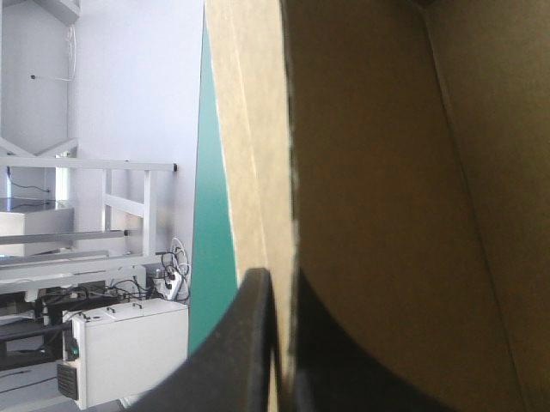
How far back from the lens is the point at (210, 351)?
7.6 centimetres

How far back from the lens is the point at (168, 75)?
261.5 centimetres

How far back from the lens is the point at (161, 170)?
261.5 centimetres

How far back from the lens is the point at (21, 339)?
230.9 centimetres

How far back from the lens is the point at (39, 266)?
249.0 centimetres

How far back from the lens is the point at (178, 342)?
235.5 centimetres

